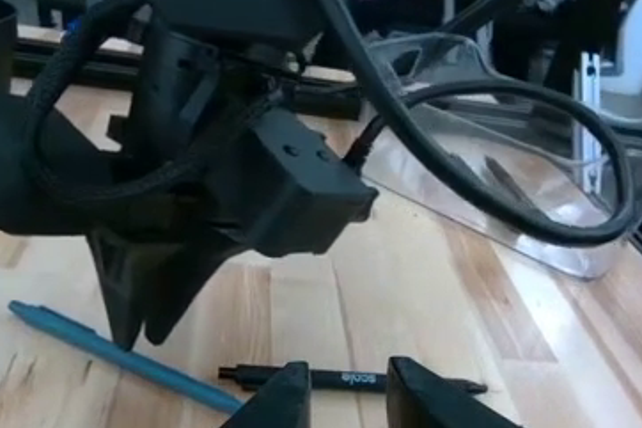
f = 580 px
How far is it from the fingertips to the black pen?
196 millimeters
